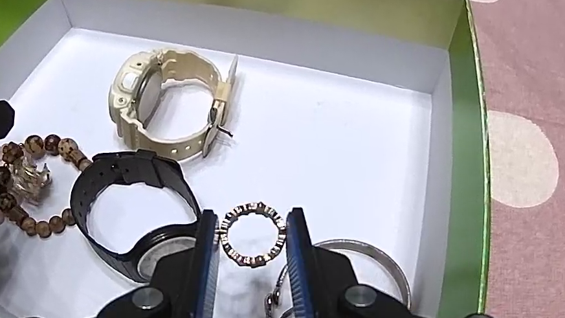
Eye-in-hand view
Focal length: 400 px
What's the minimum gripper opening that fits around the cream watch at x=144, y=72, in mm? 61
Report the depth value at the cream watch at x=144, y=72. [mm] 197
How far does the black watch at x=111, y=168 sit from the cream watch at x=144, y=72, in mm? 52
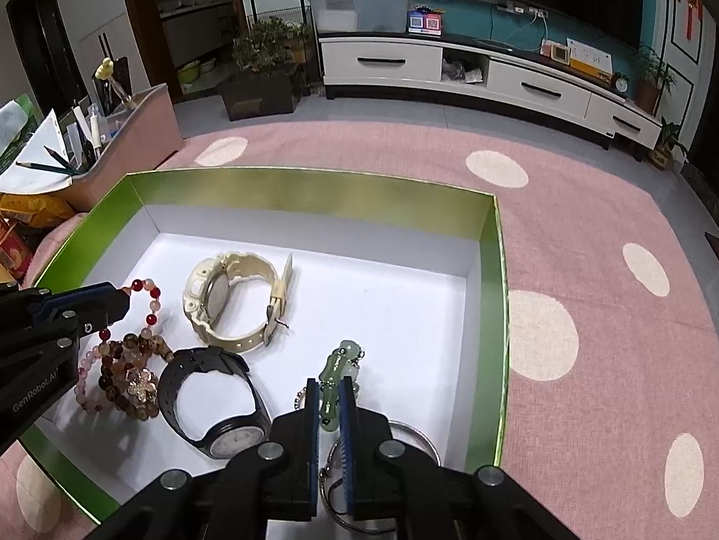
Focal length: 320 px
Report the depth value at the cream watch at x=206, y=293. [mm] 182
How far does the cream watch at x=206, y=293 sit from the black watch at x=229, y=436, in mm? 86
